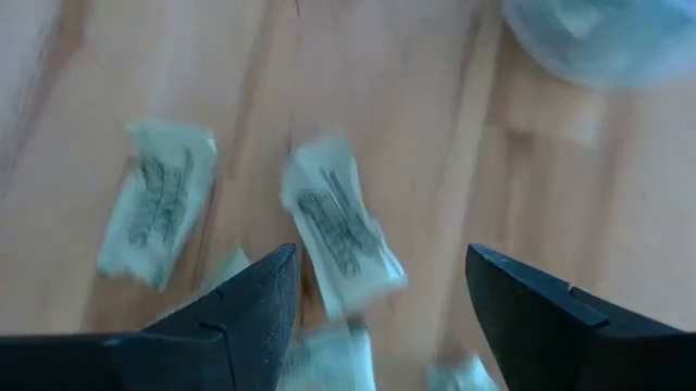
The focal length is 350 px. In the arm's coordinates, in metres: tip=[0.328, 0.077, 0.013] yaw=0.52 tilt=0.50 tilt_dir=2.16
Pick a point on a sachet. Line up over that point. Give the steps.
Sachet: pixel (339, 224)
Where the gripper would land: (384, 255)
Gap right in the picture ≈ -0.015 m
Gap up in the picture ≈ 0.011 m
Picture right, in the arm's axes = (cos(yaw), sin(yaw)) = (cos(0.52), sin(0.52)) = (0.868, 0.497)
Picture up, in the arm's axes = (-sin(yaw), cos(yaw)) = (-0.497, 0.868)
Move = gap right · picture right + gap up · picture up = -0.015 · (0.868, 0.497) + 0.011 · (-0.497, 0.868) = (-0.018, 0.002) m
New position = tip + move = (0.328, 0.077) + (-0.018, 0.002) = (0.310, 0.079) m
Distance to move = √((-0.018)² + 0.002²) = 0.018 m
Already lined up (within 0.02 m)? 0.018 < 0.02, so yes
